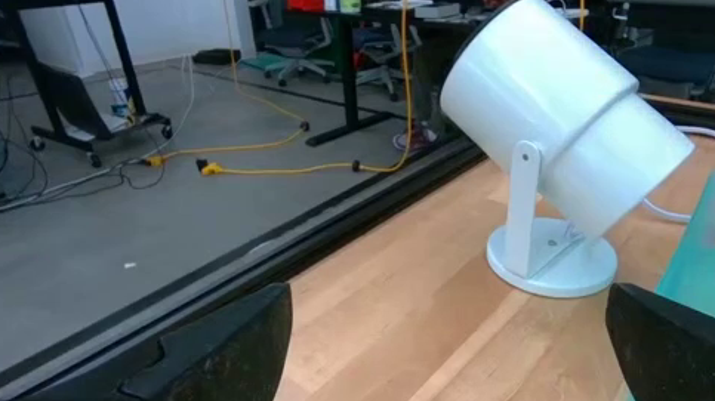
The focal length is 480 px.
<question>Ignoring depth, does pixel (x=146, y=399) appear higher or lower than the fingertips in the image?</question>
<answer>In the image, pixel (x=146, y=399) appears lower than the fingertips.</answer>
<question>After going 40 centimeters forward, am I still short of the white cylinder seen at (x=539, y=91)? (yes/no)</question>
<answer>no</answer>
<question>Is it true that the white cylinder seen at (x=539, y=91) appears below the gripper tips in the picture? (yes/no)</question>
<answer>No.</answer>
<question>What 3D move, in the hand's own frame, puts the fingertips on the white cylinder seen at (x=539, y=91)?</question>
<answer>Go 2.8 inches to the right, 1.2 inches up and 8.5 inches forward.</answer>
